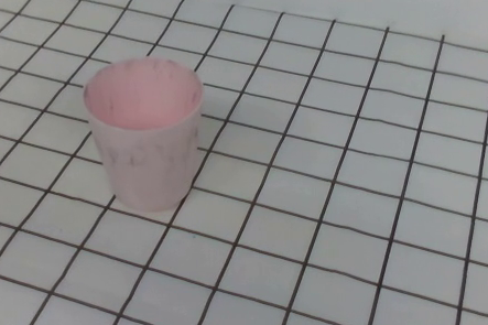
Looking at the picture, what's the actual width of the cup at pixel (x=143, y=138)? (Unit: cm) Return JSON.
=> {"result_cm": 7.0}
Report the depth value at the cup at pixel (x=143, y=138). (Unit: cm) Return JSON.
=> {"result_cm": 41.8}
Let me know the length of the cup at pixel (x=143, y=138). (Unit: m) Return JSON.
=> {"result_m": 0.109}
